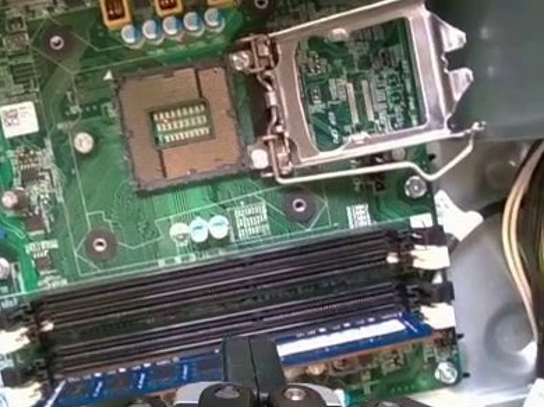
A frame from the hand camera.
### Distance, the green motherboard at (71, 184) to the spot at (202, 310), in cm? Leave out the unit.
6.7

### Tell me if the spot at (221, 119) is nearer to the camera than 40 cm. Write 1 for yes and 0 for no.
1

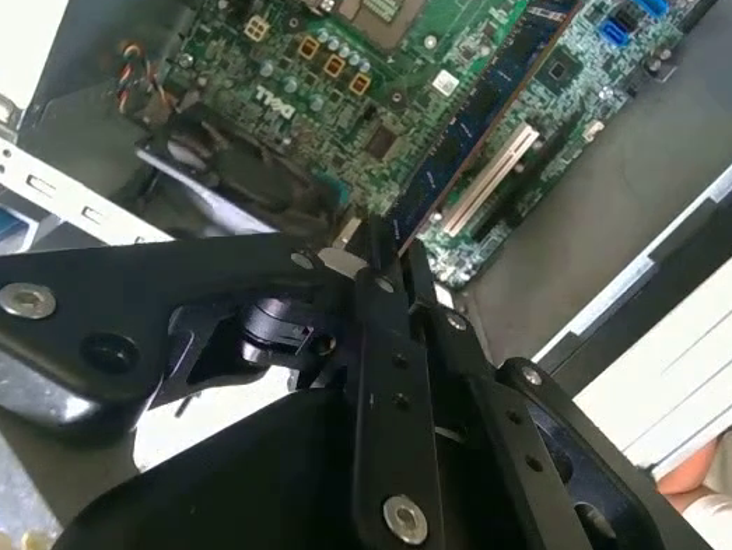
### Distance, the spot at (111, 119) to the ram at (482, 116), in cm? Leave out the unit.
21.0

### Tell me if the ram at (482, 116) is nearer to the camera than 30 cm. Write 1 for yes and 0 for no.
1

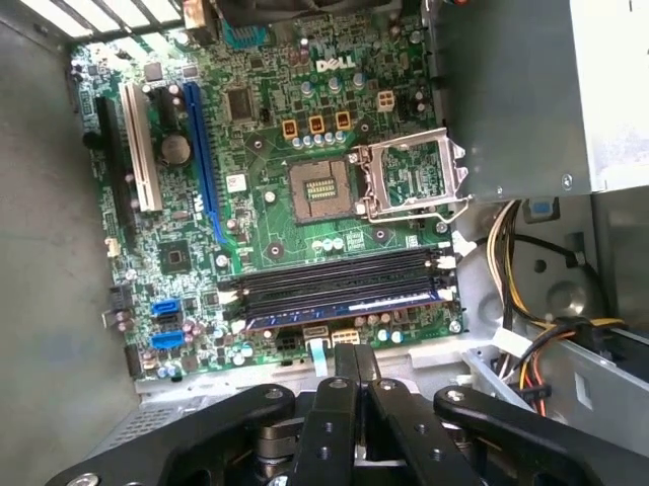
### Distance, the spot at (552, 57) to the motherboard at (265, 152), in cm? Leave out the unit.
18.2

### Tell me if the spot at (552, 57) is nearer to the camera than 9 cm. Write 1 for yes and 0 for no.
0

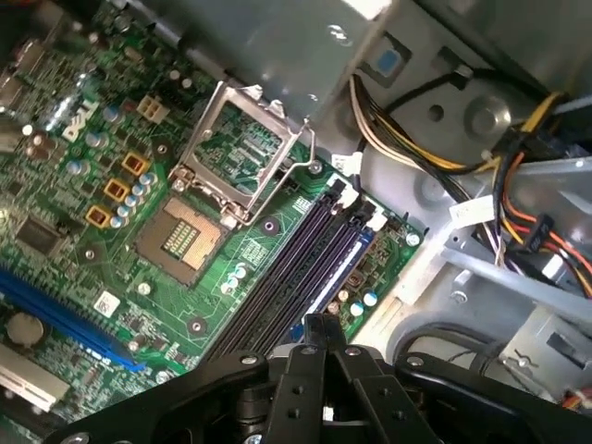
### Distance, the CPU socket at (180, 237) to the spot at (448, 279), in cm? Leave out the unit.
16.9

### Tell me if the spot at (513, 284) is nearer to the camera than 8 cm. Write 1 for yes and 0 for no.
0

